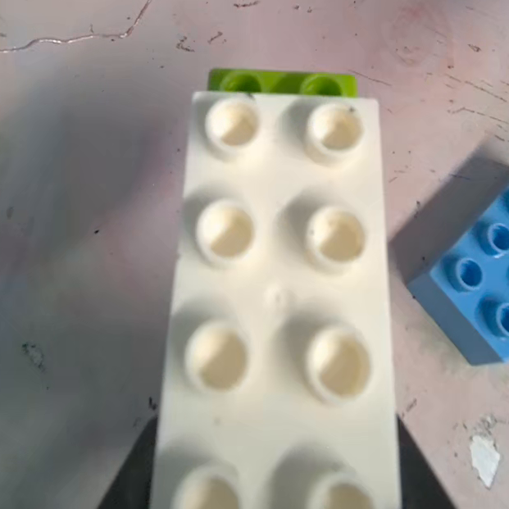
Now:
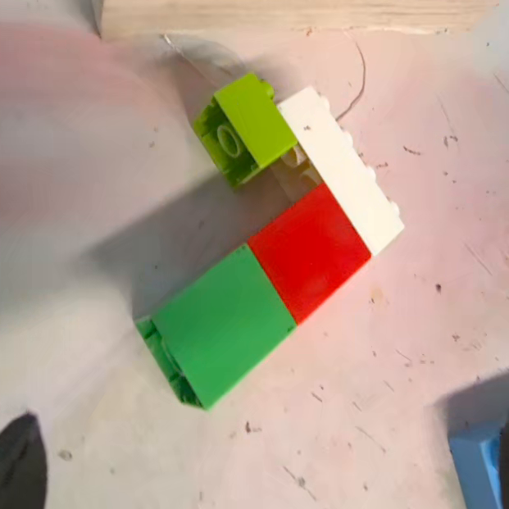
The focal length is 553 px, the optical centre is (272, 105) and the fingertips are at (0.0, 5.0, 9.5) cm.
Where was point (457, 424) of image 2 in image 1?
[412, 264]
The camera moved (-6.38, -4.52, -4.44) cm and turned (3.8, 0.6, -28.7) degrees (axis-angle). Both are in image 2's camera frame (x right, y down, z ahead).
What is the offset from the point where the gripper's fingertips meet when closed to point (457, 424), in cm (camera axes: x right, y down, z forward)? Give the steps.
Same point in image 1: (412, 264)
Lens distortion: small
Without the rotation = (412, 264) rotated by (-3.8, -0.6, 28.7) degrees = (305, 351)
Parallax in x = 305 - 457 = -152 px
Pixels from centre = 305 - 272 = 33 px
Depth = (focal length · move right - pixels from centre · move ahead) / parallax = (553 · (-6.38) - 33 · (-4.44)) / (-152) = (-3528.14 - (-146.52)) / (-152) = -3381.62 / (-152) = 22.2 cm
Right of the camera ≈ 7.5 cm
Down from the camera ≈ 11.9 cm
Offset = (right, down, depth) - fingertips = (7.5, 11.9, 22.2) - (0.0, 5.0, 9.5) = (7.5, 6.9, 12.7) cm
Between the fingers? no
